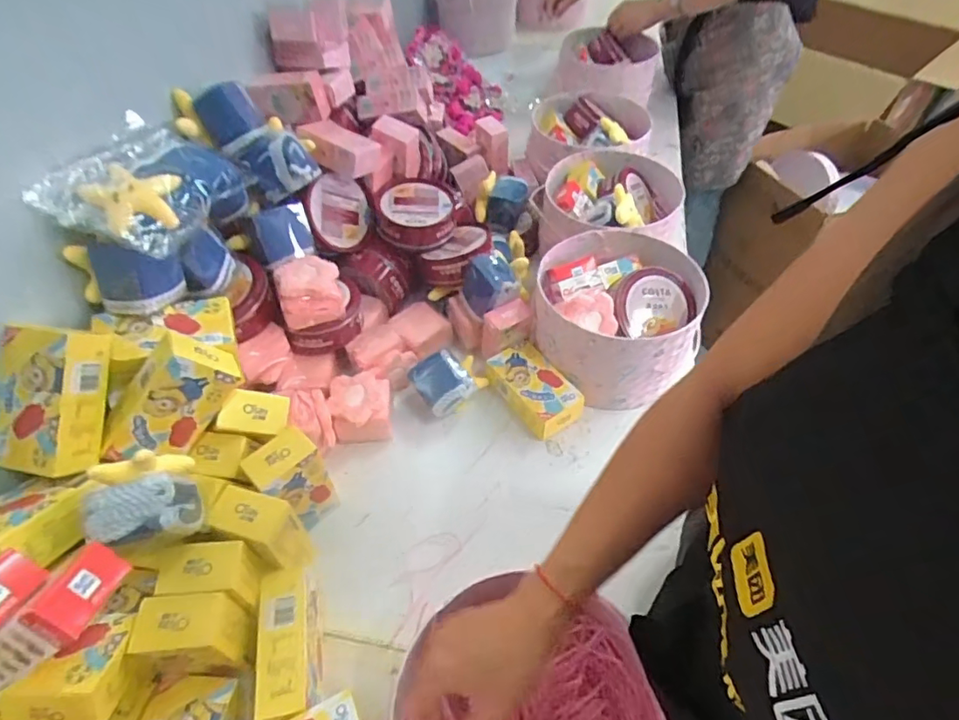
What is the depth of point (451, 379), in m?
0.725
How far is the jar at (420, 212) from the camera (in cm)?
84.2
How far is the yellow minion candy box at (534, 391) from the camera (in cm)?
78.0
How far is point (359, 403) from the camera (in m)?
0.707
